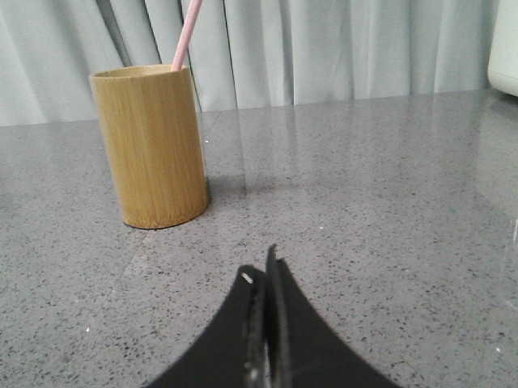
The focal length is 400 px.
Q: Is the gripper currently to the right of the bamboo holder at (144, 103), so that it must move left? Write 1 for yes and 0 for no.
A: 1
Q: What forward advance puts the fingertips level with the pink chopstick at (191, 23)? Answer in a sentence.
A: The fingertips would come level with the pink chopstick at (191, 23) after a forward move of 24 cm.
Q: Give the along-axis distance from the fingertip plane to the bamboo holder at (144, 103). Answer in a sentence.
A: Along the tool axis, the bamboo holder at (144, 103) sits beyond the tool tip by 21 cm.
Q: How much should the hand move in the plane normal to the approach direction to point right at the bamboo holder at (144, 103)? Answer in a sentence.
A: Aligning the claw with the bamboo holder at (144, 103) in the tool frame takes 9 cm to the left and 2 cm up.
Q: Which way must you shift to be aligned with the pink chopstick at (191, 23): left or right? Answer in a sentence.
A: To bring the tool in line with the pink chopstick at (191, 23), nudge it left.
